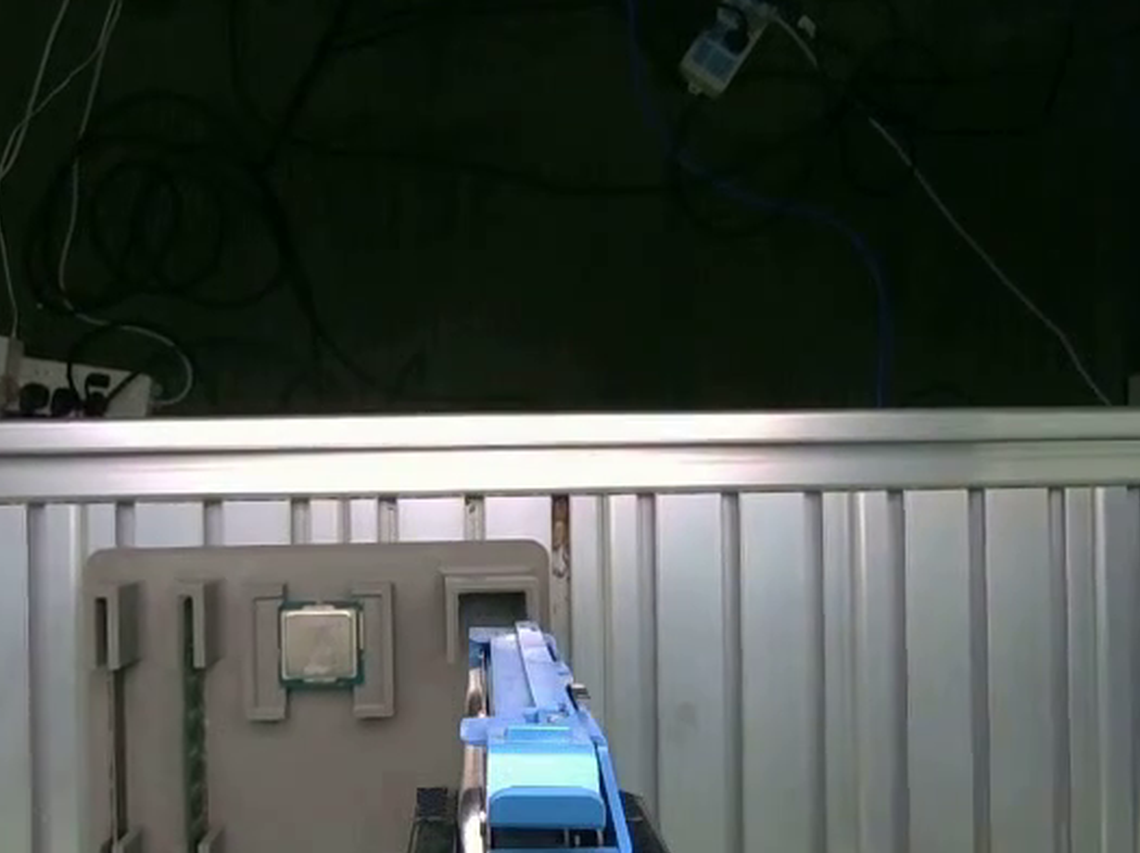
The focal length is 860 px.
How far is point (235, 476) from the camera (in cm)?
39.2
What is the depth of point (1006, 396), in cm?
127.0
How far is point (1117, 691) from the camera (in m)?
0.408
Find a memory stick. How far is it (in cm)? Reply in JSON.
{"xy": [194, 739], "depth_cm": 36.9}
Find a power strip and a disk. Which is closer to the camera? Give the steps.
Power strip: pixel (64, 389), depth ≈ 118.8 cm
Disk: pixel (528, 682), depth ≈ 18.2 cm
Depths: 18.2 < 118.8
Answer: disk
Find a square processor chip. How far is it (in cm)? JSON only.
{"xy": [315, 645], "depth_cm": 37.2}
